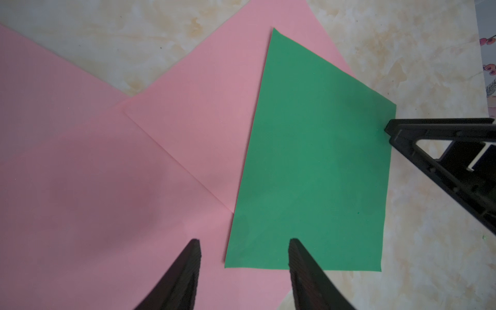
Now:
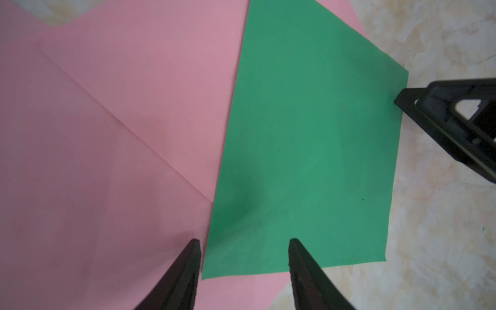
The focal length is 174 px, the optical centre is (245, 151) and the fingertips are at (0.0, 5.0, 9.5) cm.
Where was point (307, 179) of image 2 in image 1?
[307, 193]
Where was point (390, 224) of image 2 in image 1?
[386, 233]
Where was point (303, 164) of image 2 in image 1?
[304, 181]
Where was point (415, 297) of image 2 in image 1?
[416, 301]
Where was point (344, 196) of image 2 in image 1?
[340, 208]
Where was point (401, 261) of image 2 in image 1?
[399, 266]
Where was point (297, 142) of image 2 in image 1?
[298, 163]
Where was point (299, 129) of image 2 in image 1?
[300, 153]
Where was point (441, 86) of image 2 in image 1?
[404, 129]
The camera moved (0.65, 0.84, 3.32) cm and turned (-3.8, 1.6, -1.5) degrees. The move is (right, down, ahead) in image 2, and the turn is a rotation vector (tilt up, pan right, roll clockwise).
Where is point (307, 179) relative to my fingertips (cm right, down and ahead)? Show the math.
In image 1: (307, 193)
Lens distortion: small
Without the rotation = (307, 193) rotated by (3.8, -1.6, 1.5) degrees = (300, 182)
Shift in x = 300 − 307 = -7 px, too small to triangulate
Estimated depth ≈ 13.1 cm
Right of the camera = (x − centre x) × depth / focal length = (307 − 245) × 13.1 / 174 = 4.7 cm
Down from the camera = (y − centre y) × depth / focal length = (179 − 151) × 13.1 / 174 = 2.1 cm
From the fingertips = (right, down, depth) − fingertips = (4.7, 2.1, 13.1) − (0.0, 5.0, 9.5) = (4.7, -2.9, 3.6) cm
Between the fingers? no
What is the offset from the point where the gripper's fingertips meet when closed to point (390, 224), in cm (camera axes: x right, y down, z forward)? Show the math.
In image 1: (386, 233)
Lens distortion: small
Without the rotation = (386, 233) rotated by (3.8, -1.6, 1.5) degrees = (372, 221)
Shift in x = 372 − 390 = -18 px
Pixels from centre = 372 − 245 = 127 px
Depth = (focal length × move right − pixels from centre × move ahead) / shift = (174 × 0.65 − 127 × 3.32) / (-18) = (113.1 − 421.64) / (-18) = -308.54 / (-18) = 17.1 cm
Right of the camera ≈ 14.3 cm
Down from the camera ≈ 6.8 cm
From the fingertips = (right, down, depth) − fingertips = (14.3, 6.8, 17.1) − (0.0, 5.0, 9.5) = (14.3, 1.8, 7.6) cm
Between the fingers? no
